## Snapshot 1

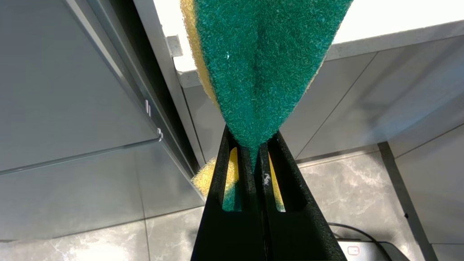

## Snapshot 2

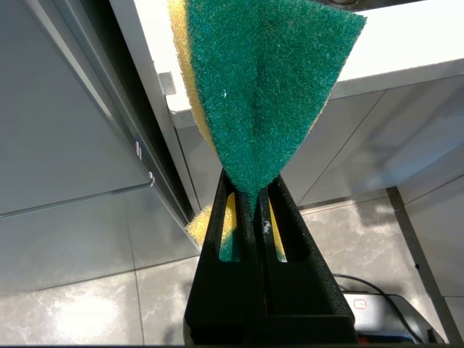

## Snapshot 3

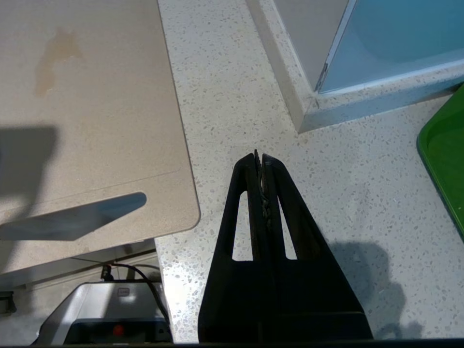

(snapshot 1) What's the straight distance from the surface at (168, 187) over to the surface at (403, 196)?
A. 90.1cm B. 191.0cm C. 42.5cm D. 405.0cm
A

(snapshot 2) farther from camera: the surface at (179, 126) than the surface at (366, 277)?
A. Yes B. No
B

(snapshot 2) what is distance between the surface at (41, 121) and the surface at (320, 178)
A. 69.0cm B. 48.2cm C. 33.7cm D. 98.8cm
A

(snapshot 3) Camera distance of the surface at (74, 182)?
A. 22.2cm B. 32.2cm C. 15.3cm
B

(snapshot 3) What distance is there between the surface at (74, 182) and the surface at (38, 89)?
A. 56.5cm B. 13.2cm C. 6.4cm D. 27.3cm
B

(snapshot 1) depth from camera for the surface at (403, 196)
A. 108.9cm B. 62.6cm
A

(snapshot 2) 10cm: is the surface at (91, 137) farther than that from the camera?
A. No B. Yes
B

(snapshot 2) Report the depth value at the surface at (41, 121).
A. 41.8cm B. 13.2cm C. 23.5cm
C

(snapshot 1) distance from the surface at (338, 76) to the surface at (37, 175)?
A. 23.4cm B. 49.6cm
B

